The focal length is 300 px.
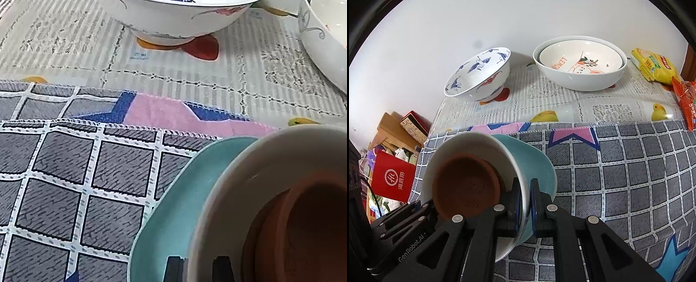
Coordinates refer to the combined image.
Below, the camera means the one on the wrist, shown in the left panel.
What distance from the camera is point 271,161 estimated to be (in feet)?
0.383

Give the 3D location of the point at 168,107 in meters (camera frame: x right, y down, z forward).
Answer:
(-0.004, -0.026, 0.236)

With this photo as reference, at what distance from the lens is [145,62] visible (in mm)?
277

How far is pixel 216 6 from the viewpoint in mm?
213

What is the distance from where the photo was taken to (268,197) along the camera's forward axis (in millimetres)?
121

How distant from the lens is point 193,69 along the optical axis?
11.05 inches

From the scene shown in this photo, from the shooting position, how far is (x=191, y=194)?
0.585 feet

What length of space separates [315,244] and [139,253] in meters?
0.089

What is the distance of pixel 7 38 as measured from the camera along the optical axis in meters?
0.275

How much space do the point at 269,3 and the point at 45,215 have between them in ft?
1.224

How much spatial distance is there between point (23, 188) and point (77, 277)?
66 mm

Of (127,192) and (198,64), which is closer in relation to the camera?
(127,192)

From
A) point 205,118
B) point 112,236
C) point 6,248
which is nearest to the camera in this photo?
point 6,248

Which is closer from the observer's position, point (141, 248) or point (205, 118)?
point (141, 248)

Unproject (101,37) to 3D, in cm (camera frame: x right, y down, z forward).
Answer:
(-7.3, -10.5, 28.9)

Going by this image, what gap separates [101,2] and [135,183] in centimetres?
15.6

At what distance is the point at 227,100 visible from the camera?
0.265 meters
